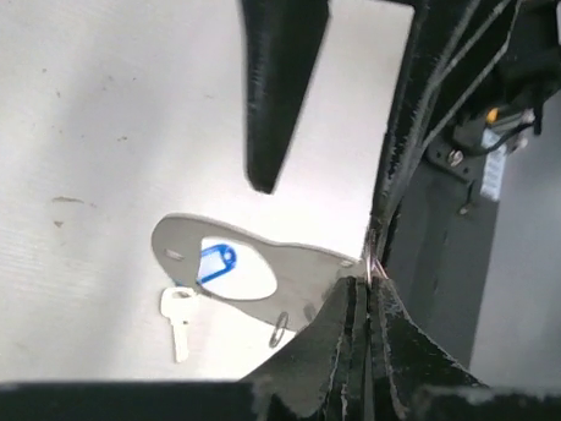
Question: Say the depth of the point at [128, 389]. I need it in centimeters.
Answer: 3.5 cm.

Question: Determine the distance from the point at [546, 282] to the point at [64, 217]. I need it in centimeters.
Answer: 50.2 cm.

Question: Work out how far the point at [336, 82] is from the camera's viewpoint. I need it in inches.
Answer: 19.0 in.

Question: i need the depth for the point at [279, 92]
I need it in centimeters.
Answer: 15.0 cm.

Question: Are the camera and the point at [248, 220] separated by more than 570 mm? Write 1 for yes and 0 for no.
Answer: 0

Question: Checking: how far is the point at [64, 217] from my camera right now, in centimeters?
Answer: 37.6 cm.

